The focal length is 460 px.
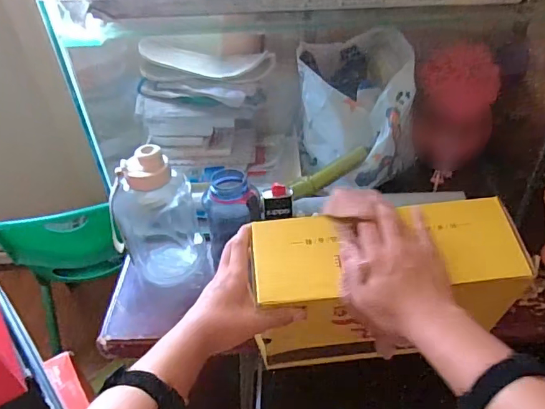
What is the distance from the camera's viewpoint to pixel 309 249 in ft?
1.747

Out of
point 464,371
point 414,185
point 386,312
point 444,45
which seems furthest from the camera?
point 414,185

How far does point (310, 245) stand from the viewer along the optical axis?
53.4 cm

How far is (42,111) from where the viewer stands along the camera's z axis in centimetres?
123.9

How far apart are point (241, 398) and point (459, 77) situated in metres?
0.792

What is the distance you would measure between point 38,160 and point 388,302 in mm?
1142

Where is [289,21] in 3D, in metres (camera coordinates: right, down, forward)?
(0.034, -0.352, 0.898)

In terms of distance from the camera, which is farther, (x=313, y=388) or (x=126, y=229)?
(x=313, y=388)

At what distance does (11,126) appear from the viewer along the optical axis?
122.9 centimetres

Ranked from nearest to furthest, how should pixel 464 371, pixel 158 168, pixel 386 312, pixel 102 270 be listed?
pixel 464 371
pixel 386 312
pixel 158 168
pixel 102 270

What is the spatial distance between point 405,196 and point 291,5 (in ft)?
1.556

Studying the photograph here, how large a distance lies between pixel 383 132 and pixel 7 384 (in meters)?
0.657

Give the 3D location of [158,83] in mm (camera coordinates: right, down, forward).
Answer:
(-224, -238, 931)

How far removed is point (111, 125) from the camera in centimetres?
94.1

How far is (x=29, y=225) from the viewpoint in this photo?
98.3cm

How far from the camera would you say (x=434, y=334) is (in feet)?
1.302

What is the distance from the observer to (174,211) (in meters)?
0.768

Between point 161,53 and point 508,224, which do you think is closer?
point 508,224

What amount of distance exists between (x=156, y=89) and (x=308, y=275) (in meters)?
0.585

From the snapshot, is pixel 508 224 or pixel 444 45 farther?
pixel 444 45

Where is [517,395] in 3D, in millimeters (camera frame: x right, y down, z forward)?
(174, 136, 311)

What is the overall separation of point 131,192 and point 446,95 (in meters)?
0.597

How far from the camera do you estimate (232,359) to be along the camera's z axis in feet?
3.334
